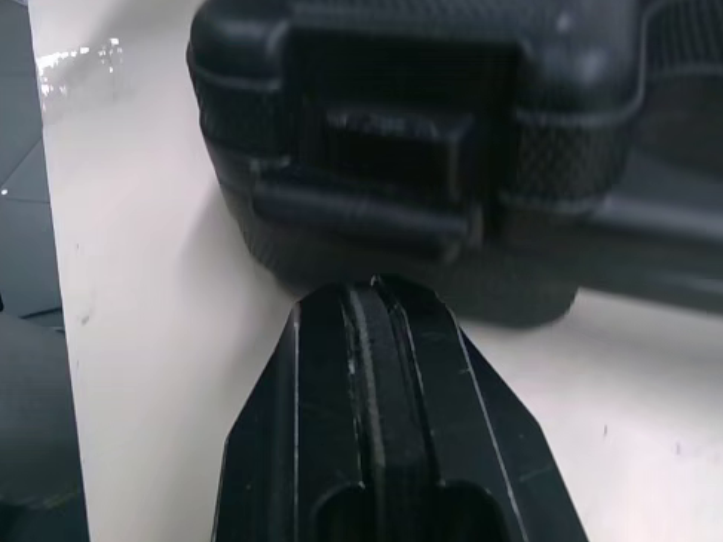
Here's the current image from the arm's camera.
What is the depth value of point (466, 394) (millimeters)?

~64 millimeters

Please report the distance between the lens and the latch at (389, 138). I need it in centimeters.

~7.3 centimeters

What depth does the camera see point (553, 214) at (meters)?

~0.073 meters

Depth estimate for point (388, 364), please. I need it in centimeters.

~6.6 centimeters

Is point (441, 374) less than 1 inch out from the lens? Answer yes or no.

no

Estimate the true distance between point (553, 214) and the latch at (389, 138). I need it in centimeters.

~2.2 centimeters

